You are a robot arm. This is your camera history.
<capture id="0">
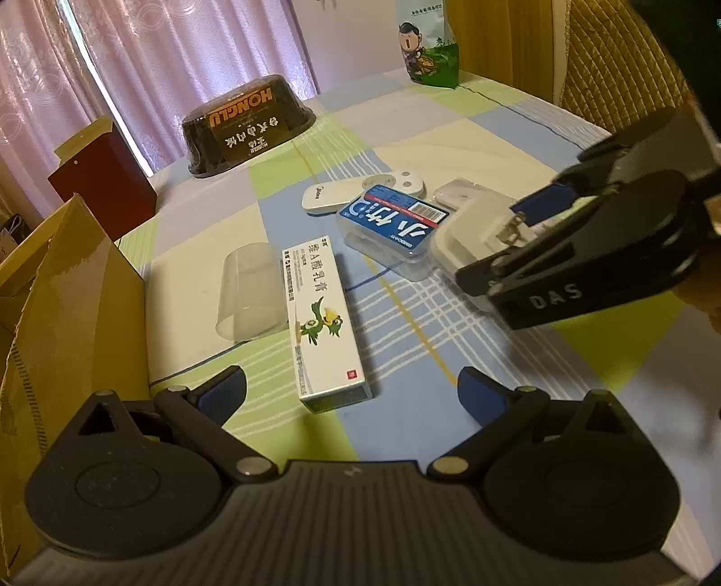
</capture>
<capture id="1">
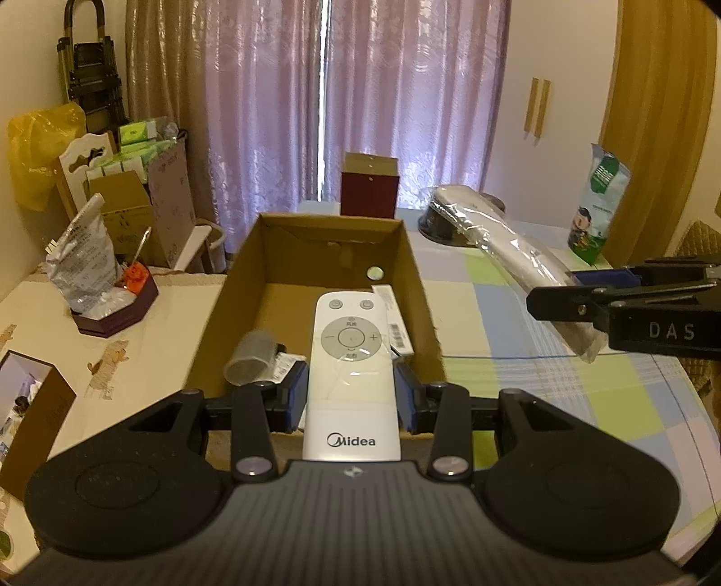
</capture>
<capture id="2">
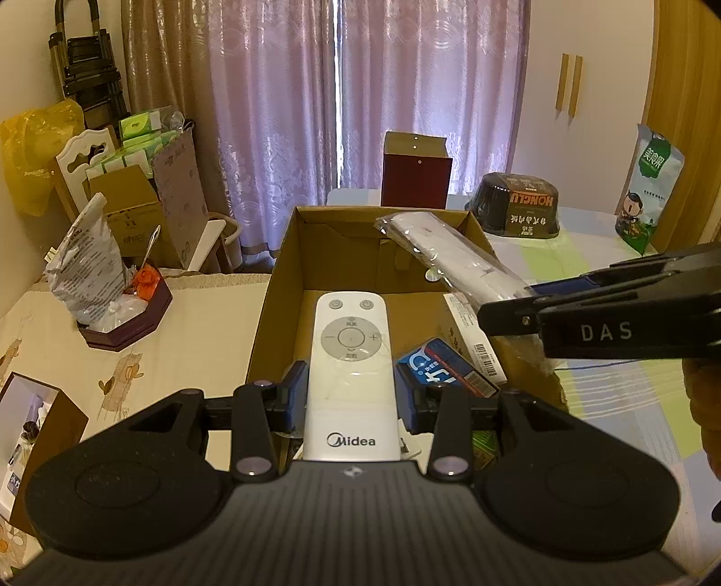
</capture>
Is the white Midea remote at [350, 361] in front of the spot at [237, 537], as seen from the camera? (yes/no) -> No
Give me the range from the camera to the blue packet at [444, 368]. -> 26.0 cm
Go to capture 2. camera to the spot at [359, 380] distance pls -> 14.8 cm
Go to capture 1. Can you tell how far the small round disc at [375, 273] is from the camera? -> 53.7 cm
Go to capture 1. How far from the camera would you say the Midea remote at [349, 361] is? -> 15.7 cm
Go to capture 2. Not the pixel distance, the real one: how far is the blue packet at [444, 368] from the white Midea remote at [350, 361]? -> 13.1 cm
